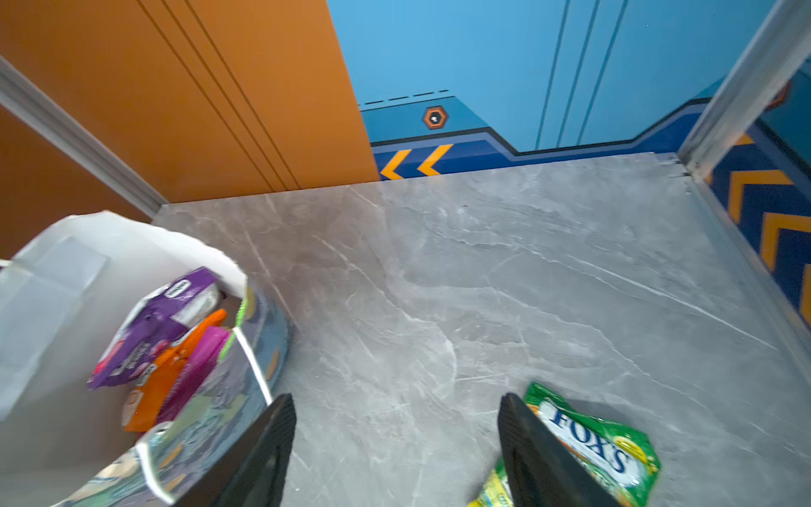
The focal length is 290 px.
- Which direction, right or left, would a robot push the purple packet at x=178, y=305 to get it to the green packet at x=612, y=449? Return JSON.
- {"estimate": "right"}
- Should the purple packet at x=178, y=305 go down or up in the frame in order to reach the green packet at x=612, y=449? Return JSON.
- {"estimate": "down"}
